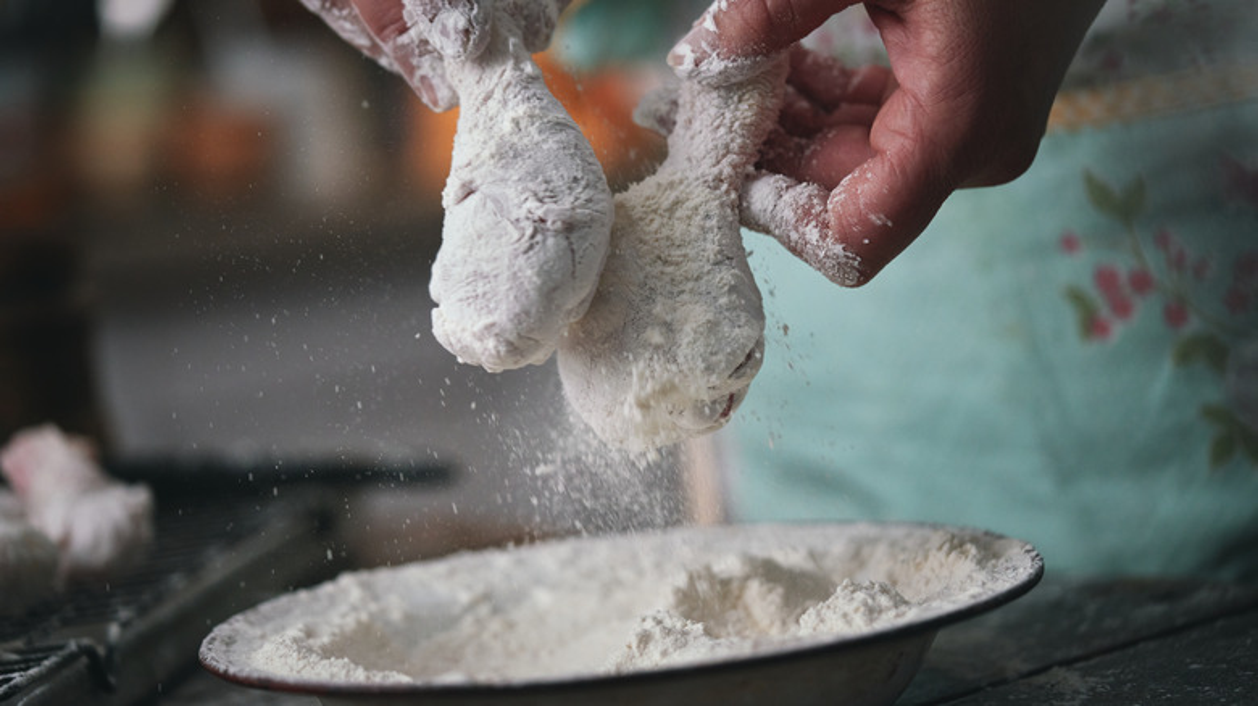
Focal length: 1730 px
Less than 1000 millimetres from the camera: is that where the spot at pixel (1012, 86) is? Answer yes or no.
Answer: Yes.
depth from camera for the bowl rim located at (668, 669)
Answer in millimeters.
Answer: Along the camera's viewing axis, the bowl rim located at (668, 669) is 486 millimetres out.
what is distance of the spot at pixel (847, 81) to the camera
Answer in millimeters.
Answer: The distance between the lens and the spot at pixel (847, 81) is 681 millimetres.
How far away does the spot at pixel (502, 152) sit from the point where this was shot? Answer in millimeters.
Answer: The distance from the camera to the spot at pixel (502, 152) is 570 millimetres.
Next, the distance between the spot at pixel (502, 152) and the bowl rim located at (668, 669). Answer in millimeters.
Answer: Taking depth into account, the spot at pixel (502, 152) and the bowl rim located at (668, 669) are 184 millimetres apart.
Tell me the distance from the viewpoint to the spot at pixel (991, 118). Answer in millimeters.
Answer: The image puts the spot at pixel (991, 118) at a depth of 575 millimetres.
